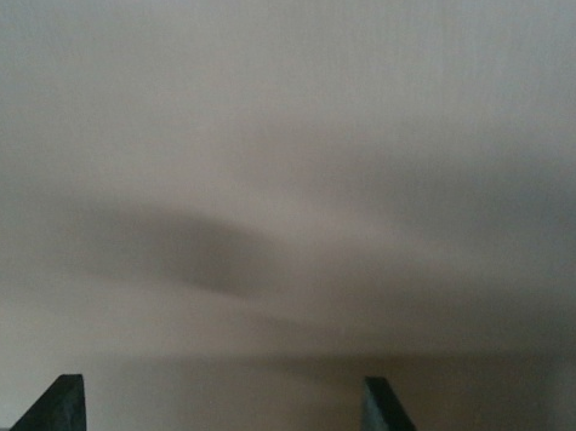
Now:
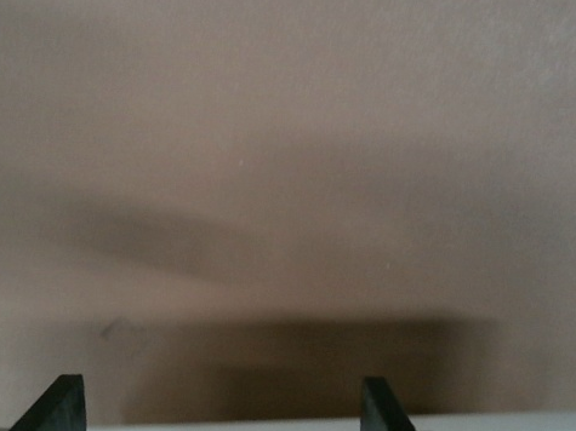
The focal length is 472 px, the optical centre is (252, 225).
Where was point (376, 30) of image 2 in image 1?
[484, 216]
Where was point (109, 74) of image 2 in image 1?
[223, 253]
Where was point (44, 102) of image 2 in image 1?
[159, 276]
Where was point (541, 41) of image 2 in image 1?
out of view
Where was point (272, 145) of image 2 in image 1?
[374, 312]
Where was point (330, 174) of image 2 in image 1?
[429, 337]
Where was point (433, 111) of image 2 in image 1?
[535, 283]
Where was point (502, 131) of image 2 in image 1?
out of view
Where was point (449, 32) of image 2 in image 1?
[555, 216]
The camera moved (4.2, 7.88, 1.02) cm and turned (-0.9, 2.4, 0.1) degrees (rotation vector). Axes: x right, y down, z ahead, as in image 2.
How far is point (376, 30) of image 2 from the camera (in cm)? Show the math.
In image 1: (484, 216)
Lens distortion: small
Without the rotation = (484, 216) rotated by (0.9, -2.4, -0.1) degrees = (460, 208)
Parallax in y = 208 − 30 = 178 px
Pixels from centre = 208 − 225 = -17 px
Depth = (focal length × move down − pixels from centre × move ahead) / parallax = (472 × 7.88 − (-17) × 1.02) / 178 = (3719.36 − (-17.34)) / 178 = 3736.7 / 178 = 21.0 cm
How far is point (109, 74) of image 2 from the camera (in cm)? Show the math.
In image 1: (223, 253)
Lens distortion: small
Without the rotation = (223, 253) rotated by (0.9, -2.4, -0.1) degrees = (203, 246)
Parallax in y = 246 − 74 = 172 px
Pixels from centre = 246 − 225 = 21 px
Depth = (focal length × move down − pixels from centre × move ahead) / parallax = (472 × 7.88 − 21 × 1.02) / 172 = (3719.36 − 21.42) / 172 = 3697.94 / 172 = 21.5 cm
